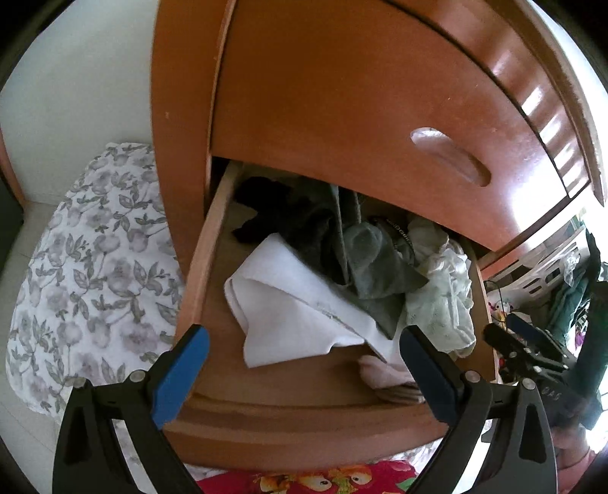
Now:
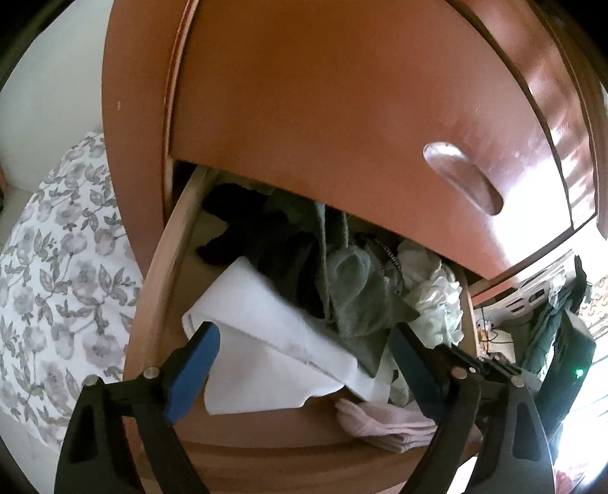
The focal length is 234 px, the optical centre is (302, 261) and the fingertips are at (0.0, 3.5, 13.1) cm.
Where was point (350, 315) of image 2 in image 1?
[367, 278]
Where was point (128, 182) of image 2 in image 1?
[172, 179]
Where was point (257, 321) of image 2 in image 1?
[288, 281]
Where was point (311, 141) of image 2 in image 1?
[321, 136]
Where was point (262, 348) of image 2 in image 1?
[293, 302]
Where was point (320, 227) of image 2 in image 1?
[335, 204]
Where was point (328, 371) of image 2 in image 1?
[350, 326]
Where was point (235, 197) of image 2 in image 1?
[262, 188]
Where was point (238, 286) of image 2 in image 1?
[272, 255]
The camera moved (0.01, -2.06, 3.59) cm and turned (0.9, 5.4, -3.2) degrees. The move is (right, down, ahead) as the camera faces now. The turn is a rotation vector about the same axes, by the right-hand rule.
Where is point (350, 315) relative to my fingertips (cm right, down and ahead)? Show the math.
Match in image 1: (367, 278)
Lens distortion: small
Without the rotation = (367, 278) rotated by (-0.9, -5.4, 3.2) degrees = (343, 284)
Parallax in y = 284 − 315 = -31 px
Pixels from centre = 284 − 261 = 23 px
Depth = (focal length × move down − pixels from centre × move ahead) / parallax = (234 × (-2.06) − 23 × 3.59) / (-31) = (-482.04 − 82.57) / (-31) = -564.61 / (-31) = 18.2 cm
Right of the camera ≈ 3.9 cm
Down from the camera ≈ 4.4 cm
From the fingertips = (right, down, depth) − fingertips = (3.9, 4.4, 18.2) − (0.0, 3.5, 13.1) = (3.9, 0.9, 5.1) cm
Would the fingertips close on that exact spot? no
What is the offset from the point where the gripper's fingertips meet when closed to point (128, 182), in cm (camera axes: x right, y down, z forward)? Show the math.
Match in image 1: (172, 179)
Lens distortion: too large to triangulate
Depth by eye ≈ 12.1 cm
Right of the camera ≈ -12.1 cm
Down from the camera ≈ -5.5 cm
From the fingertips = (right, down, depth) − fingertips = (-12.1, -5.5, 12.1) − (0.0, 3.5, 13.1) = (-12.1, -9.0, -1.0) cm
Would the fingertips close on that exact spot? no
